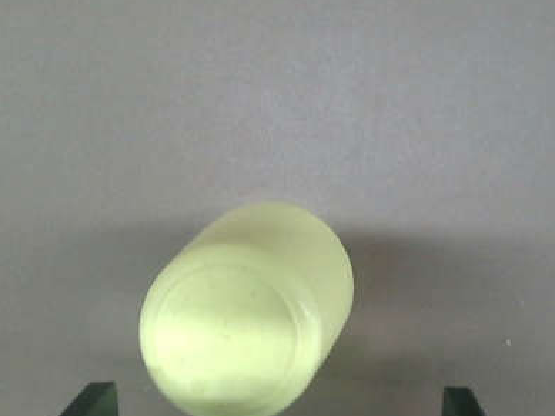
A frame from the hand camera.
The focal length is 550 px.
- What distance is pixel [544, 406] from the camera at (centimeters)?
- Around 23.2 cm.
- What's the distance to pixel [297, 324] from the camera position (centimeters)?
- I'd estimate 16.2 cm.
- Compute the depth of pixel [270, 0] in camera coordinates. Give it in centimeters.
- Maybe 23.9 cm.
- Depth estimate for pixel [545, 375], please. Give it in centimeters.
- Depth: 23.1 cm.
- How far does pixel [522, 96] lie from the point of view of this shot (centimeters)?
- 22.7 cm.
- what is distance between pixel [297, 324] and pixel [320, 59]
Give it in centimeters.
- Estimated: 12.5 cm.
